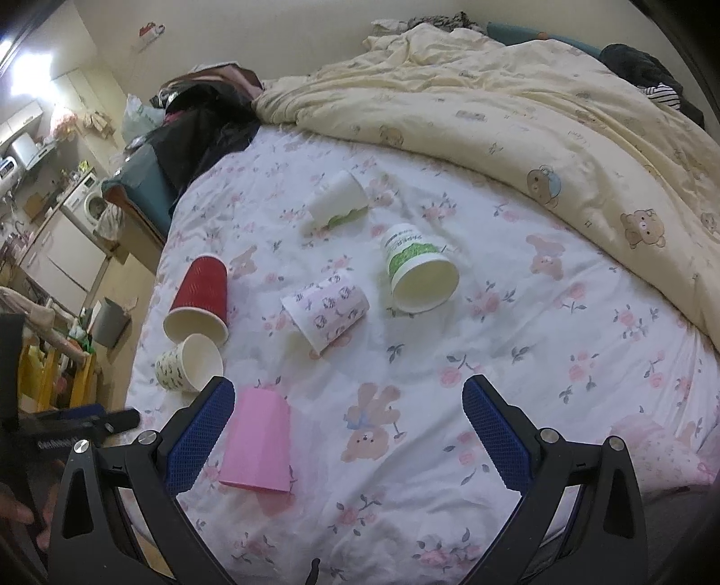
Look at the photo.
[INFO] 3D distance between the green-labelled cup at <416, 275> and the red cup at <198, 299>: 250 mm
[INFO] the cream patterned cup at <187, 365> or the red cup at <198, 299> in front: The cream patterned cup
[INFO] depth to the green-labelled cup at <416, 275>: 252 mm
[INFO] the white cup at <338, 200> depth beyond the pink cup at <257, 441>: 166 mm
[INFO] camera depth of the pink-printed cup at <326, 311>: 254 mm
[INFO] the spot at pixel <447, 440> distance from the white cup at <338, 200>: 322 mm
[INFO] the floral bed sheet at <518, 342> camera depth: 230 mm
